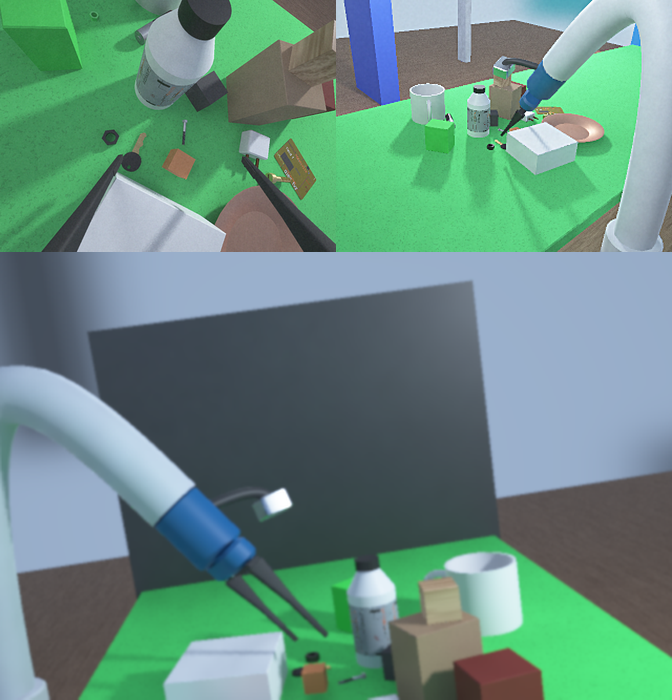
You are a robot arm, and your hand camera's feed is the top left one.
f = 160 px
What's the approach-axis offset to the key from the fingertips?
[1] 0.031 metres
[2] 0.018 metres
[1] 0.031 metres
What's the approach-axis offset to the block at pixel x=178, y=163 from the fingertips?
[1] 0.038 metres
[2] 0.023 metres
[2] 0.023 metres
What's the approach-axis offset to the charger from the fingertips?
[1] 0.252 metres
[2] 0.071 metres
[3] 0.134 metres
[2] 0.071 metres
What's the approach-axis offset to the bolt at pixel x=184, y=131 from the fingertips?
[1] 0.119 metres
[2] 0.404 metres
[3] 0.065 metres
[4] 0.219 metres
[3] 0.065 metres
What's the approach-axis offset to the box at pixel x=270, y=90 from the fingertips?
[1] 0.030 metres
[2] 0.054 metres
[2] 0.054 metres
